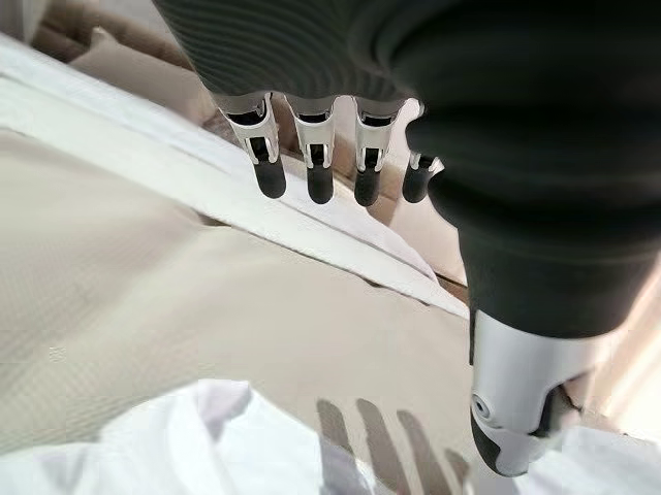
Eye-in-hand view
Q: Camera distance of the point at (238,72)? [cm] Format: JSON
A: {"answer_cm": 7.8}
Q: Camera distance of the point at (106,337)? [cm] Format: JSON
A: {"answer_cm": 14.2}
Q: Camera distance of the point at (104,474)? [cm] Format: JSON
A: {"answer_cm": 9.4}
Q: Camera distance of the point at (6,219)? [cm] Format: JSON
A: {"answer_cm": 18.1}
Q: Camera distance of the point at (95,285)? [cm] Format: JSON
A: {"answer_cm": 16.9}
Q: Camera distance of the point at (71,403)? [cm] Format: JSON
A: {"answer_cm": 11.1}
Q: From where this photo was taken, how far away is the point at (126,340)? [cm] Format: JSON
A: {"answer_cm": 14.5}
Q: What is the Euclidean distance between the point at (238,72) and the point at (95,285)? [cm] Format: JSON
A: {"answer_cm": 14.9}
